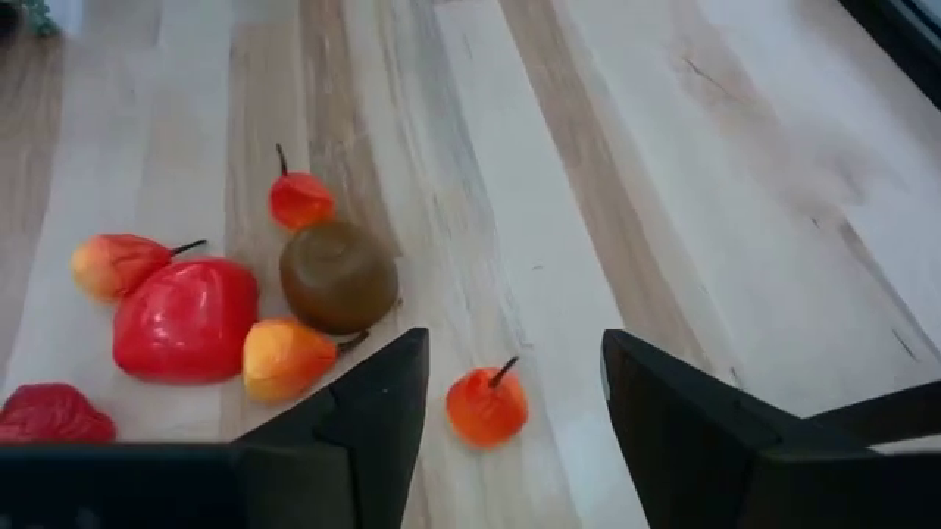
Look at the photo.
Query: If the gripper wants to steer clear of the brown ball, which way should it move laterally? Return JSON.
Result: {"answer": "right"}
Query: To get to the brown ball, must the small red-orange cherry move right or left in the picture? Return JSON.
Result: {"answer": "left"}
Query: Using the brown ball as the origin, is the small red-orange cherry up or down along the image's vertical axis? Return JSON.
Result: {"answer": "down"}
